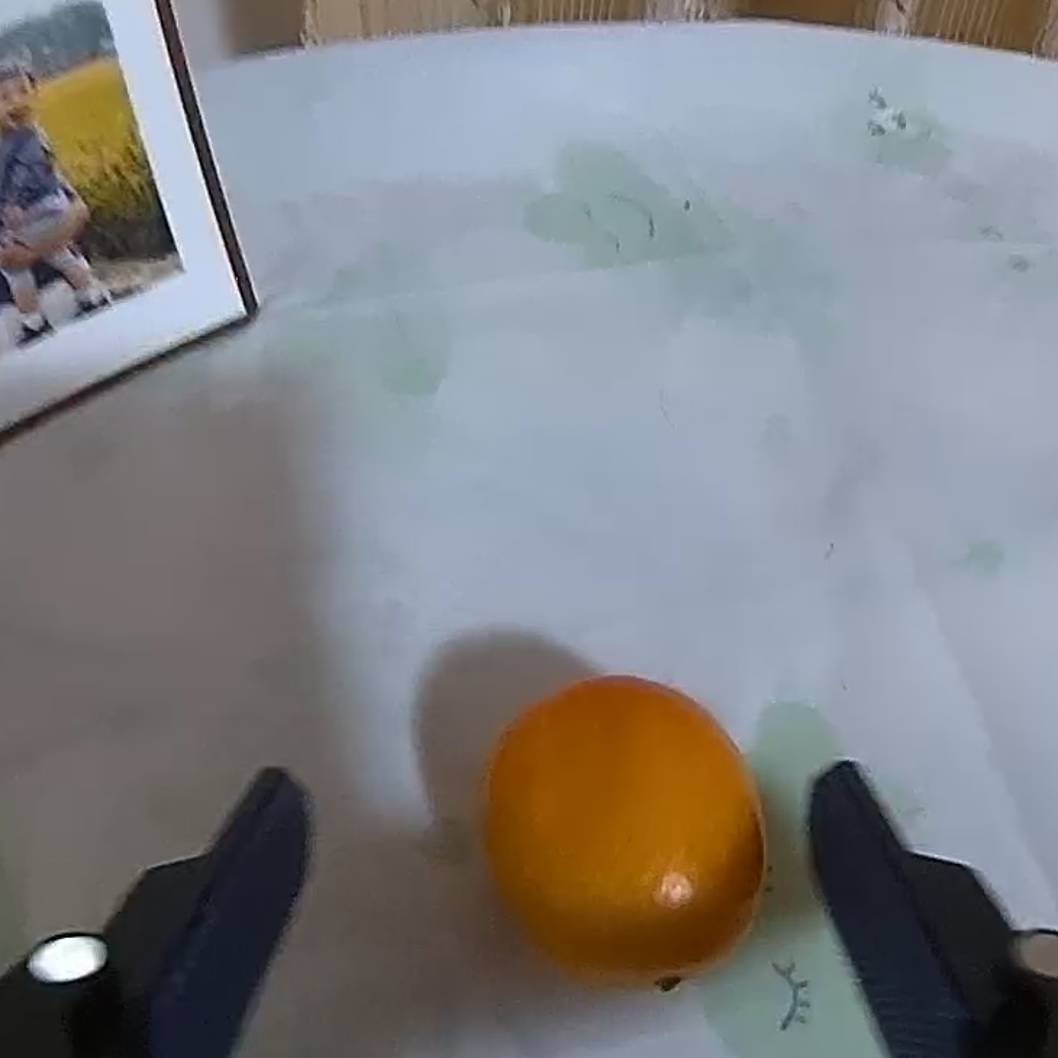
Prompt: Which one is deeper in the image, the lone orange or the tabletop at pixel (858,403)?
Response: the tabletop

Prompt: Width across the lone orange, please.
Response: 1.5 inches

